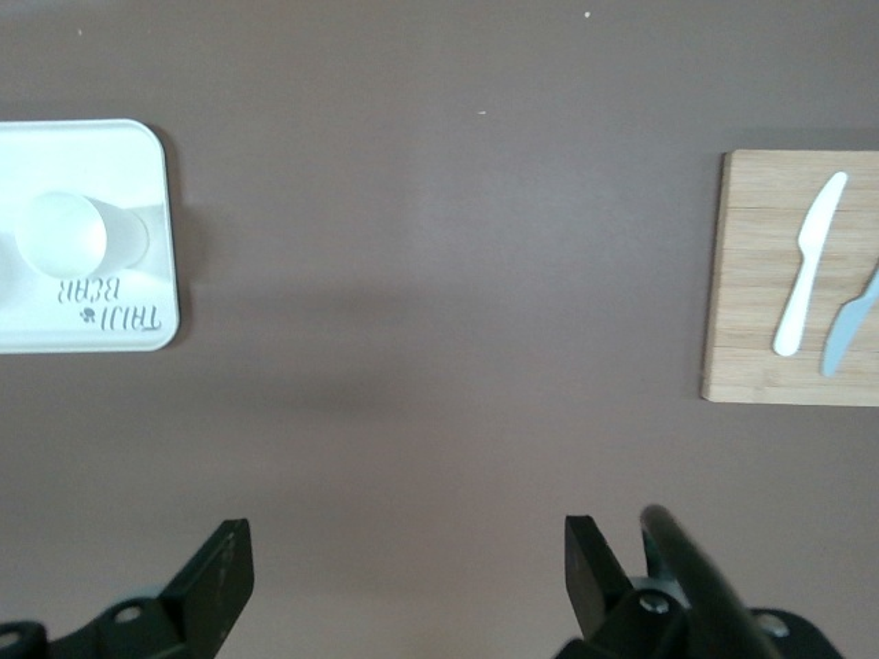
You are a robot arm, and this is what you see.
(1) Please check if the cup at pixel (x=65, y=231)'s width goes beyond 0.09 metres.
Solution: No.
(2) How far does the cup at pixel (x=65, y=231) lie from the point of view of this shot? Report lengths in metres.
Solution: 0.47 metres.
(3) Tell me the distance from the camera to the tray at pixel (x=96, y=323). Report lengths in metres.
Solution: 0.53 metres.
